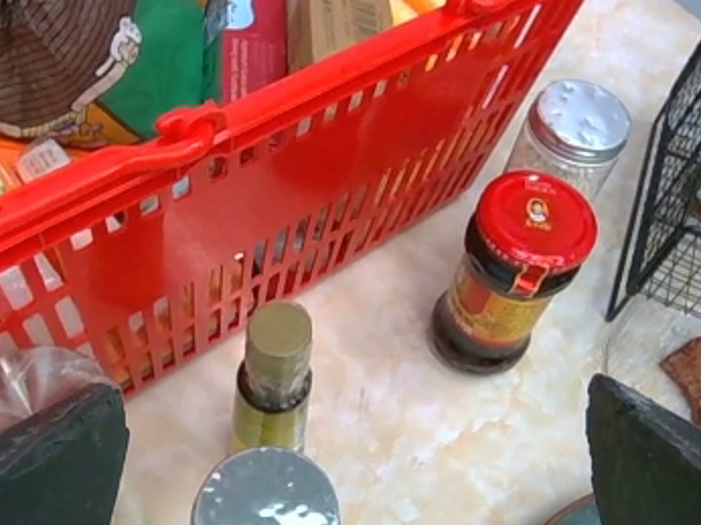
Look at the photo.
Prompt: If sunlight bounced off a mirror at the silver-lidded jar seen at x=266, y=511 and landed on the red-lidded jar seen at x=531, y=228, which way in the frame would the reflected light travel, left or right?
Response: right

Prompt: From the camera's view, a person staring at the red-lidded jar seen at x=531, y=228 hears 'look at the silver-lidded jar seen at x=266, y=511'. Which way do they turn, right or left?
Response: left

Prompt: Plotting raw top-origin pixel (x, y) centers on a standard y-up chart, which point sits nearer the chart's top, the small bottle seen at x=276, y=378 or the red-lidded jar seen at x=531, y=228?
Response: the small bottle

